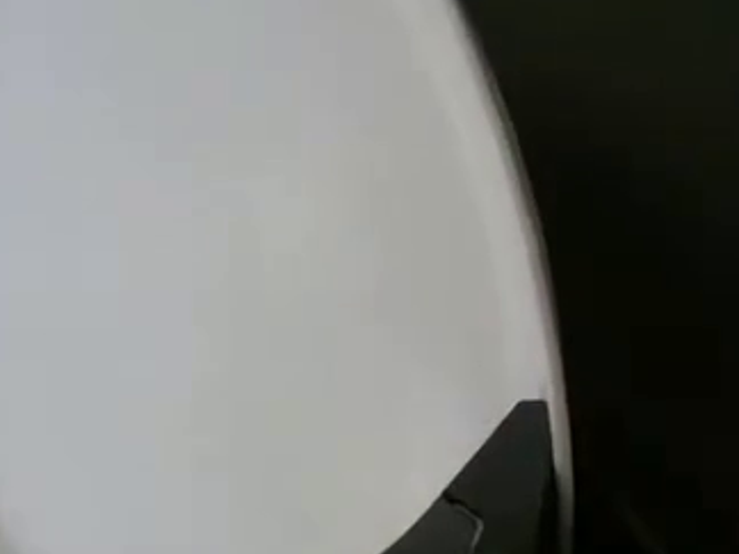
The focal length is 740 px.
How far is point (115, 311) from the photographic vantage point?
17.0 cm

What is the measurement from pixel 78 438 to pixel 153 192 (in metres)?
0.066

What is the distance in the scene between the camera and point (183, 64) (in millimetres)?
142

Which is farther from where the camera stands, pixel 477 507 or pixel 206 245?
pixel 206 245

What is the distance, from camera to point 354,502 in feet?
0.454

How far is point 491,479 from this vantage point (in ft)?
0.249

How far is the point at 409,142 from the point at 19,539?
0.155 metres

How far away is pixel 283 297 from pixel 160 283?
0.108 ft

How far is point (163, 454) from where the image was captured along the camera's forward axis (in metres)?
0.169

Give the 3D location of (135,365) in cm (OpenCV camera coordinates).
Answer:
(-5.0, 2.0, 17.0)

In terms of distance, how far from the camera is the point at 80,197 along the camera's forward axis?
0.168m

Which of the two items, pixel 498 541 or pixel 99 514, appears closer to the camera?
pixel 498 541

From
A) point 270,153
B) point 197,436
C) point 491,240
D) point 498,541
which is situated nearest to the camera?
point 498,541

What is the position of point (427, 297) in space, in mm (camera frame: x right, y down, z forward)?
(10, 3, 122)

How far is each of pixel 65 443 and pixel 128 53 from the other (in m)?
0.094

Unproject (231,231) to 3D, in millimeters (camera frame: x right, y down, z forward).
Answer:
(-25, -8, 147)

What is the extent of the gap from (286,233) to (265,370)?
2.8 cm

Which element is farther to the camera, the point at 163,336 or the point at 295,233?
the point at 163,336

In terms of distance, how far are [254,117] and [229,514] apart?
0.267ft

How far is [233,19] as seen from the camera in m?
0.132

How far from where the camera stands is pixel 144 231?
16.0 centimetres

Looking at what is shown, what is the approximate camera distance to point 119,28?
5.84 inches

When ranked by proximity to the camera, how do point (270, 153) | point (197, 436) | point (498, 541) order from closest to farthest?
point (498, 541) < point (270, 153) < point (197, 436)
